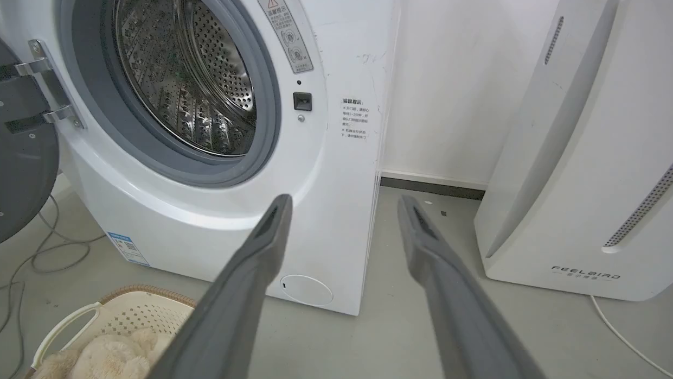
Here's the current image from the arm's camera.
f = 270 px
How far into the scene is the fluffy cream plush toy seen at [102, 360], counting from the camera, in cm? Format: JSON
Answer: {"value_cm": 39.7}
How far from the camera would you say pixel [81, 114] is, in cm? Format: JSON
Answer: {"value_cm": 43.5}
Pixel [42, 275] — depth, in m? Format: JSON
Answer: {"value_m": 0.686}
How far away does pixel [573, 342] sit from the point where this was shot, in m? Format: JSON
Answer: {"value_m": 0.545}
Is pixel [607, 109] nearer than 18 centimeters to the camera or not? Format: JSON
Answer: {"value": false}
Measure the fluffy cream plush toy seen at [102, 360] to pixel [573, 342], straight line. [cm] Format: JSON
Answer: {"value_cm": 88.8}
